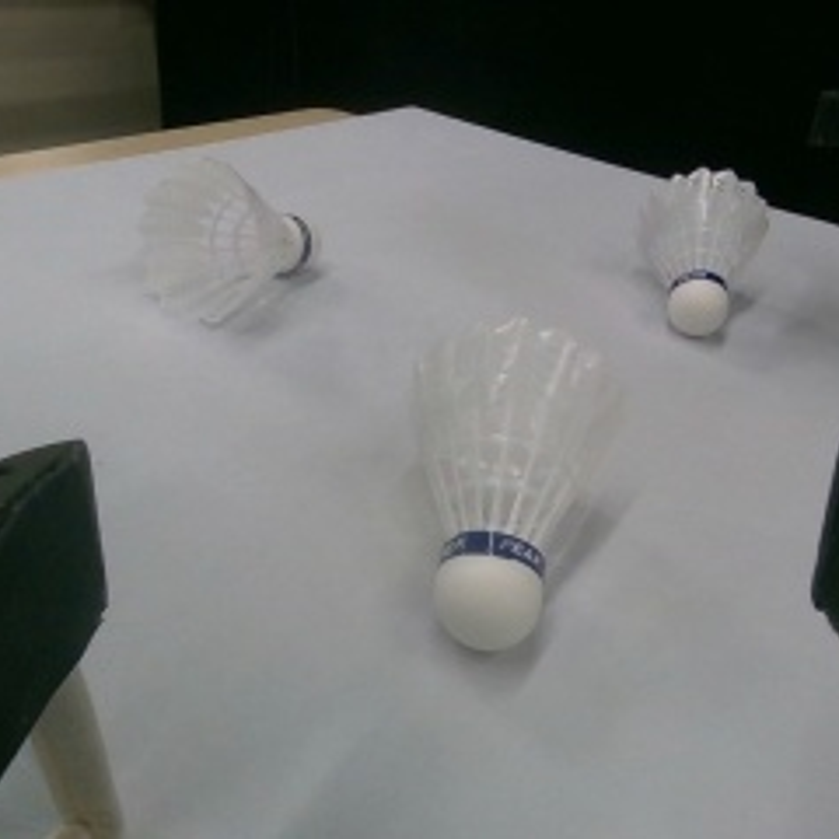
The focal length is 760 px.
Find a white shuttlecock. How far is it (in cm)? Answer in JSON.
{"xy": [519, 393], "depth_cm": 20.2}
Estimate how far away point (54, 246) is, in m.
0.354
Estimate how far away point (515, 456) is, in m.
0.194
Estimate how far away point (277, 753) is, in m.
0.160
